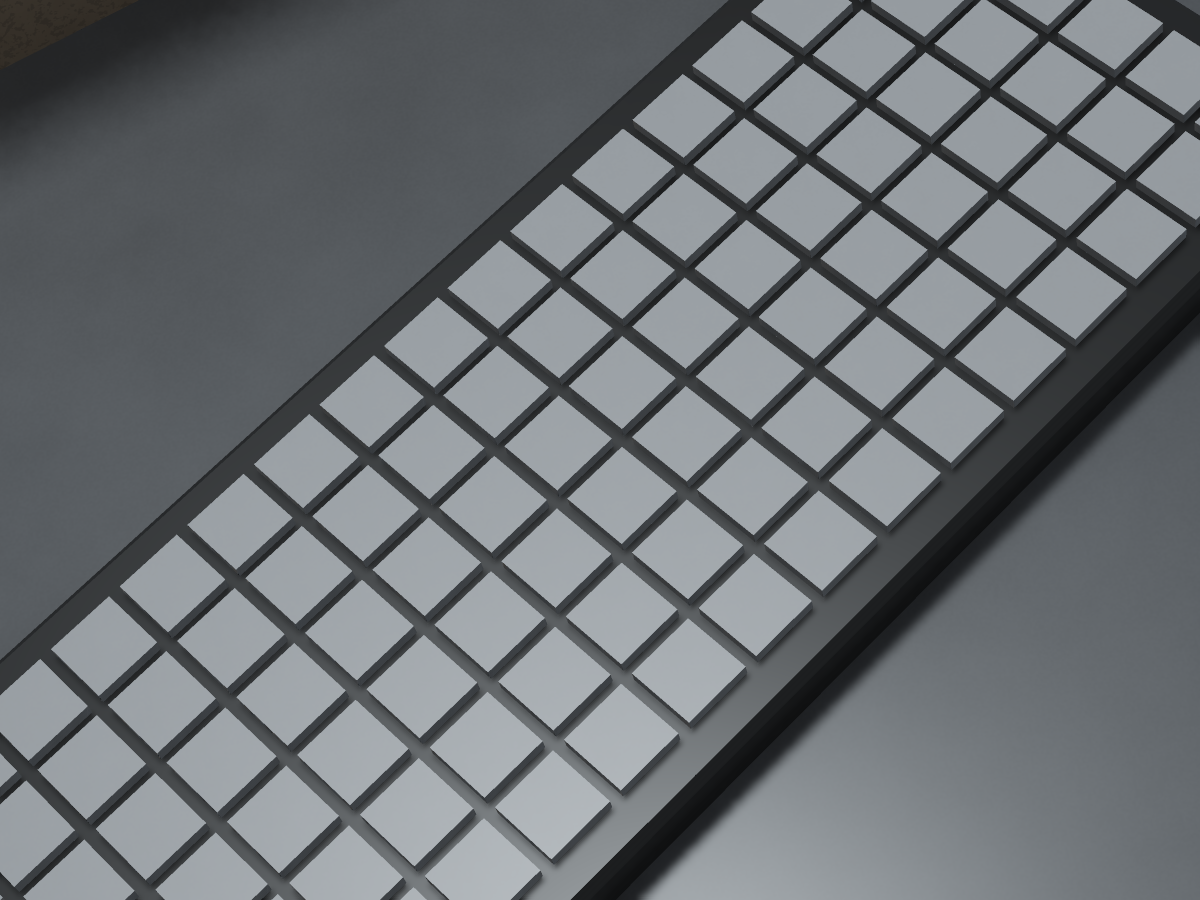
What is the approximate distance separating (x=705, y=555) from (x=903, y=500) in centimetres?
4.1

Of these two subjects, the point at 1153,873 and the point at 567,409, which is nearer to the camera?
the point at 1153,873

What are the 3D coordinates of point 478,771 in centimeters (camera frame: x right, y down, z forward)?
(-2.4, 6.3, 55.7)

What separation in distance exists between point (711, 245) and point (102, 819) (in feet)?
0.578

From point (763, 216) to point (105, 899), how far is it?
19.8 cm

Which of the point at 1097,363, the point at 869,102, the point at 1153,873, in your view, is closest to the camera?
the point at 1153,873

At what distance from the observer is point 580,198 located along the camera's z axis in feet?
2.035

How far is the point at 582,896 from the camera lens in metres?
0.545

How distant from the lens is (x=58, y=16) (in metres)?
0.682

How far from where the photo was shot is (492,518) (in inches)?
23.02

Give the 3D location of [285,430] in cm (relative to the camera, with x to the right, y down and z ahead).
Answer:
(-6.7, -0.4, 60.6)

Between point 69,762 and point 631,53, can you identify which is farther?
point 631,53

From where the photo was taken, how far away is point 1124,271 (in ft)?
1.936

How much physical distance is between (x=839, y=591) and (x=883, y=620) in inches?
0.46

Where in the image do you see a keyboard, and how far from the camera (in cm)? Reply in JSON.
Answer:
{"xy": [624, 467], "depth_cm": 58.6}

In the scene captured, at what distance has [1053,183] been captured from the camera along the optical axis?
1.979 ft

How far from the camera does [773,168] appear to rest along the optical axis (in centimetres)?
61.6

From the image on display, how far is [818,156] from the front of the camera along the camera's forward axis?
61.6cm
